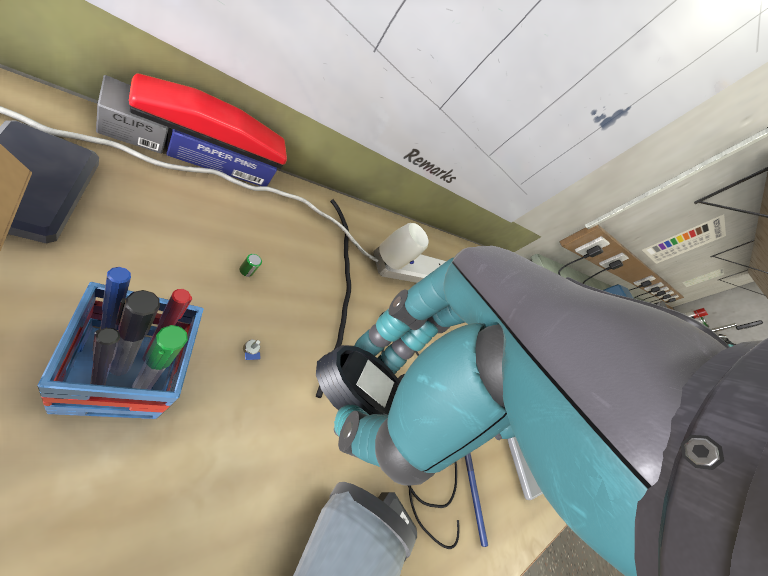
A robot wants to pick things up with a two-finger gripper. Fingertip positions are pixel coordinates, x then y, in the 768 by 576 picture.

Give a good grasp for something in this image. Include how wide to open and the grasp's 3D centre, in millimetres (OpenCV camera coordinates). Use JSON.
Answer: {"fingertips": [[233, 350], [268, 349]], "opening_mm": 38, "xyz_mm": [-146, 69, 345]}

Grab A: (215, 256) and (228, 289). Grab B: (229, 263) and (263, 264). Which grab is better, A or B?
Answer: B

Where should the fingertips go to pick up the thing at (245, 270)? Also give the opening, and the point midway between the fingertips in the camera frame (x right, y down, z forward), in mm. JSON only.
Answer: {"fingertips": [[233, 259], [262, 278]], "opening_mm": 39, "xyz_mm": [-167, -23, 384]}

